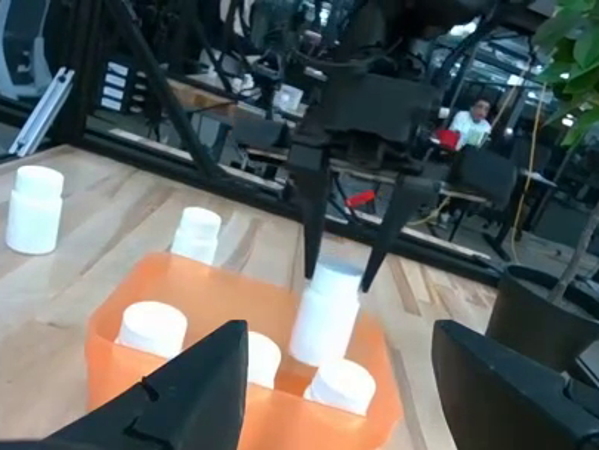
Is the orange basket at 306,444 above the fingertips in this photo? no
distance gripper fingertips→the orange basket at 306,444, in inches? 7.4 in
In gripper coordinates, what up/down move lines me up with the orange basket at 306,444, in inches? 5.5 in down
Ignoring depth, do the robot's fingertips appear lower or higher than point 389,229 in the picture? lower
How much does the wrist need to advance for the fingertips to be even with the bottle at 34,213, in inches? 11.8 in
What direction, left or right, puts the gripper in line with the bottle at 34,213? left
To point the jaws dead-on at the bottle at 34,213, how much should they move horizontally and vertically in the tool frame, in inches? 9.5 in left and 1.8 in down
